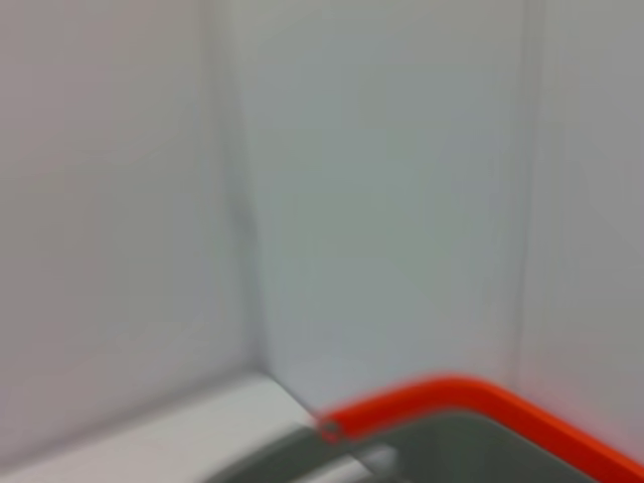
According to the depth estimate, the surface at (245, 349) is 82.2 cm from the camera.
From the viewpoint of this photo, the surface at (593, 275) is 39.3 cm away.
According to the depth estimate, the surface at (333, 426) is 43.6 cm from the camera.
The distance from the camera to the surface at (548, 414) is 43.3 cm.
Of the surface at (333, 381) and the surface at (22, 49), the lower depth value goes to the surface at (22, 49).
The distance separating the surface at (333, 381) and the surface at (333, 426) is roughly 29.3 cm.
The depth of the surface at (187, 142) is 69.0 cm.
